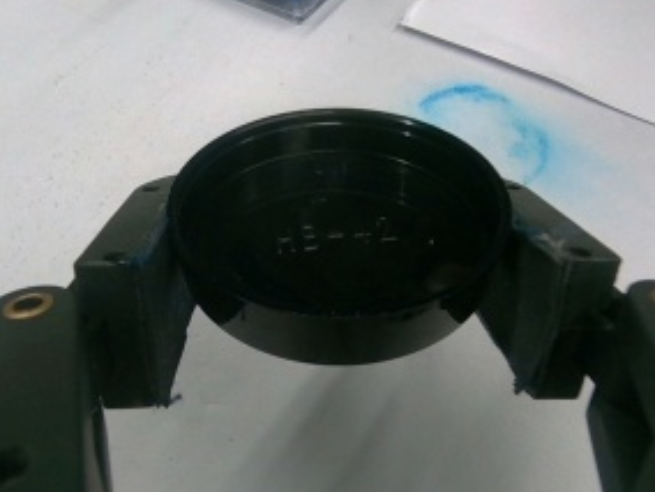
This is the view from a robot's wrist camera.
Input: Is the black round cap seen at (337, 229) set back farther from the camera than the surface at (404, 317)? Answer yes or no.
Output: yes
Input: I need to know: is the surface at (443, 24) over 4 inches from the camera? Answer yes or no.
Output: yes
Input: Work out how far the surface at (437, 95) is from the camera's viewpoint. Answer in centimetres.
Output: 18 centimetres
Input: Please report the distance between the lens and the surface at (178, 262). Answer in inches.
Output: 3 inches
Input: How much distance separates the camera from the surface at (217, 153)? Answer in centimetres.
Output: 10 centimetres
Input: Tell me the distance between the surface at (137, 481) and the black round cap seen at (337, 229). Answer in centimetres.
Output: 8 centimetres
